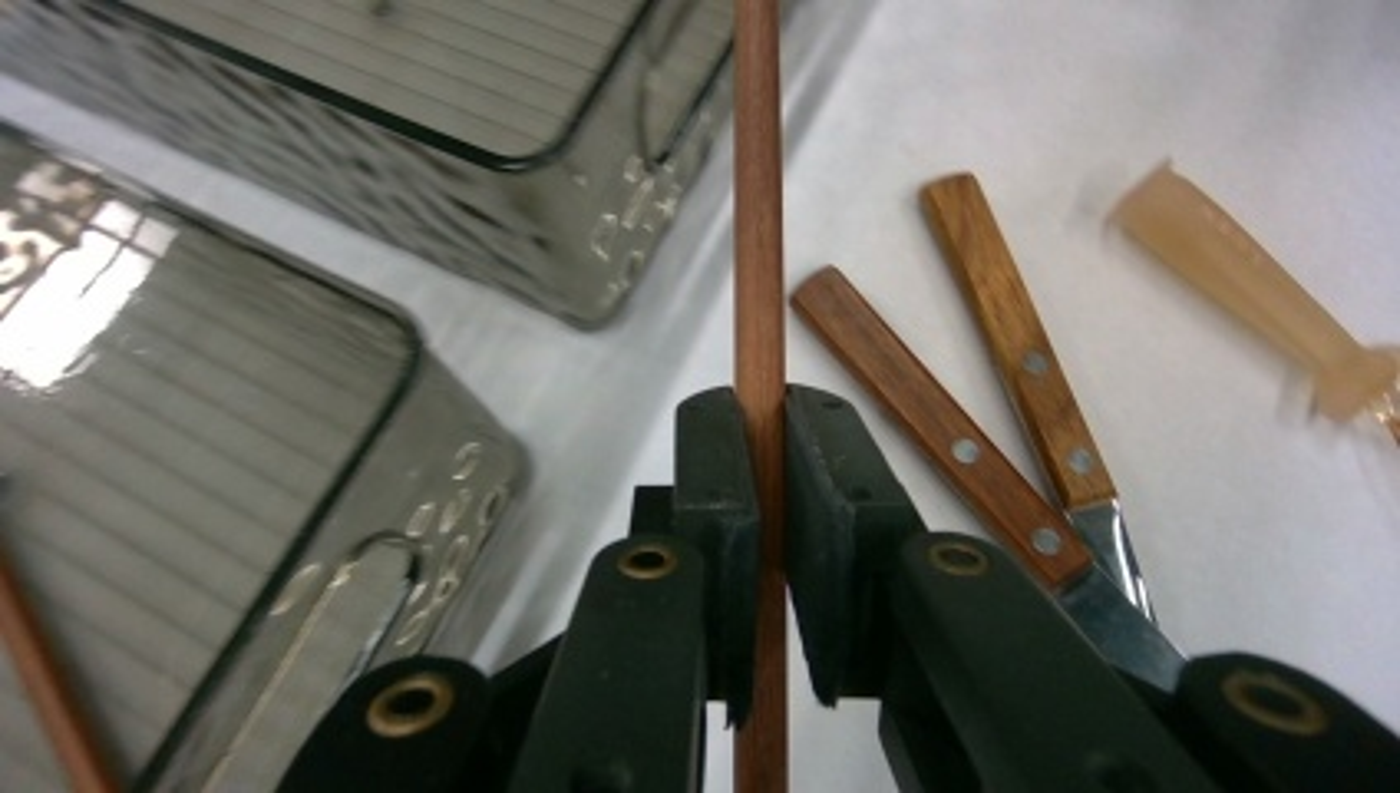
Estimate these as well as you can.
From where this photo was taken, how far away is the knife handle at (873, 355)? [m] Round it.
Approx. 0.19 m.

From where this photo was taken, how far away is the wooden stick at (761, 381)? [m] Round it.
Approx. 0.09 m.

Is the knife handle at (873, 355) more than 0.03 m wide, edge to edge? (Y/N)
N.

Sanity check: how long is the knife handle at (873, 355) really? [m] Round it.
Approx. 0.10 m.

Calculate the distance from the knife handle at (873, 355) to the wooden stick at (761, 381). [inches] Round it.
Approx. 4 in.

